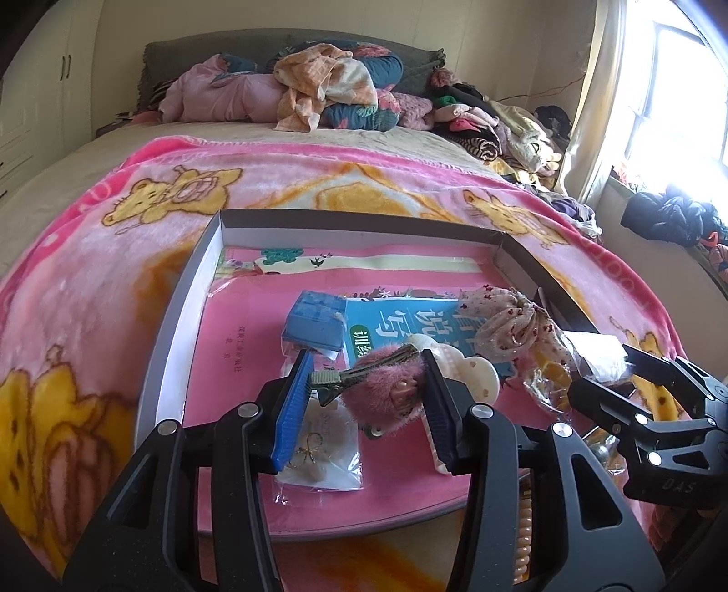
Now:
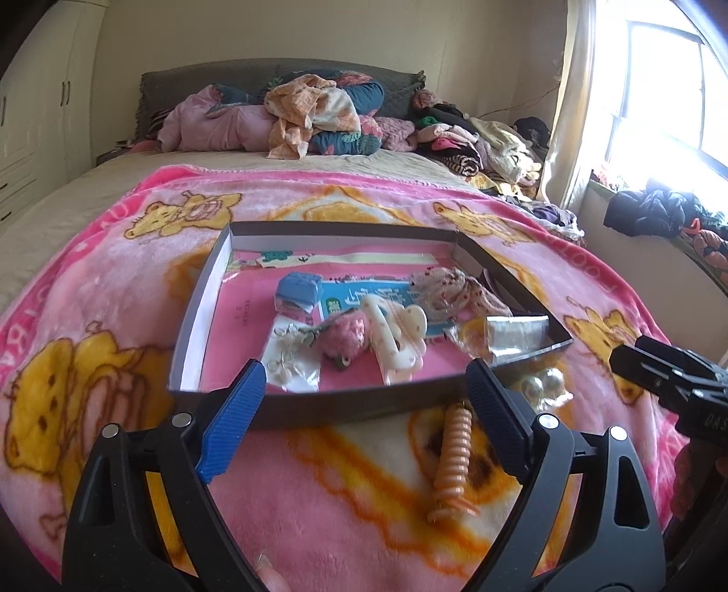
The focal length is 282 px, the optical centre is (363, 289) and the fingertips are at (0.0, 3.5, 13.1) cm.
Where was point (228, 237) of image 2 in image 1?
[219, 229]
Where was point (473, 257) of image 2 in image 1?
[523, 268]
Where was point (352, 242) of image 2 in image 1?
[379, 240]
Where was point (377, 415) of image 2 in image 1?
[429, 515]
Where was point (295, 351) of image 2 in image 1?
[325, 432]
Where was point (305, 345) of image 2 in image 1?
[335, 417]
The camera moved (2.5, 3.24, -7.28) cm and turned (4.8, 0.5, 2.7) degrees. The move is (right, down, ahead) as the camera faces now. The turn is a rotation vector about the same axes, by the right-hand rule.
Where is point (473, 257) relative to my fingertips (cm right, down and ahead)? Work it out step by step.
In image 1: (523, 268)
Lens distortion: too large to triangulate
Depth: about 34.2 cm
Right of the camera: about 14.2 cm
Down from the camera: about -4.2 cm
Offset = (right, down, depth) - fingertips = (14.2, -4.2, 34.2) - (0.0, 3.5, 13.1) = (14.2, -7.7, 21.1) cm
Would closing now pinch that exact spot? no
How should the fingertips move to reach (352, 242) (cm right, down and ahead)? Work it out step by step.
In image 1: (379, 240)
Lens distortion: small
With the camera's turn undone = (379, 240) rotated by (-4.8, -0.5, -2.7) degrees = (375, 263)
Shift in x = 375 - 352 = 23 px
Pixels from centre = 375 - 363 = 12 px
Depth = (focal length * move right - pixels from centre * move ahead) / shift = (282 * 2.5 - 12 * (-7.28)) / 23 = (705 - (-87.36)) / 23 = 792.36 / 23 = 34.5 cm
Right of the camera = (x - centre x) * depth / focal length = (352 - 363) * 34.5 / 282 = -1.3 cm
Down from the camera = (y - centre y) * depth / focal length = (242 - 289) * 34.5 / 282 = -5.8 cm
Offset = (right, down, depth) - fingertips = (-1.3, -5.8, 34.5) - (0.0, 3.5, 13.1) = (-1.3, -9.3, 21.4) cm
Would closing now pinch that exact spot? no
